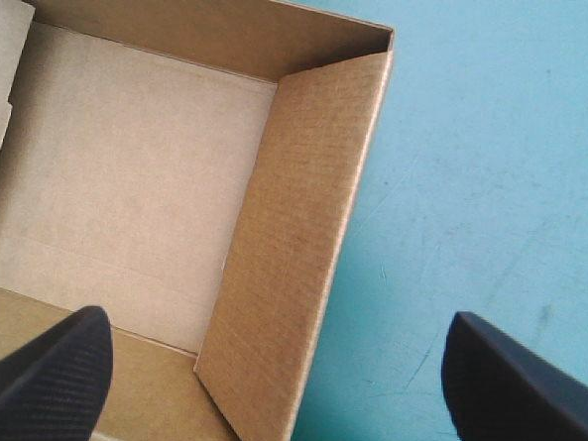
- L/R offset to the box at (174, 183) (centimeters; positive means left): 6.7
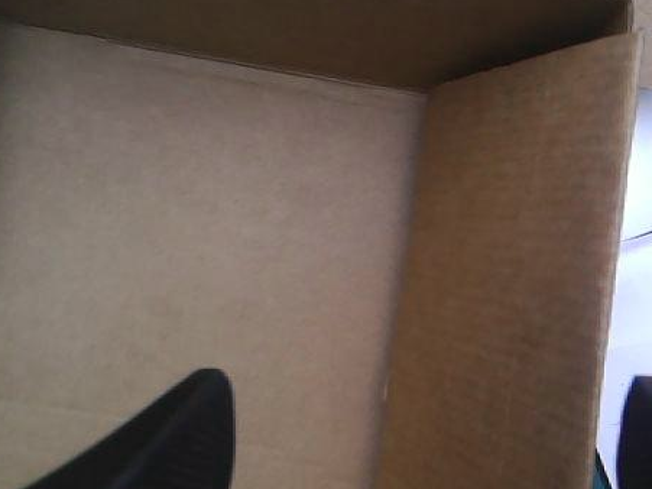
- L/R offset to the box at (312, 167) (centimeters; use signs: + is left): 4.2
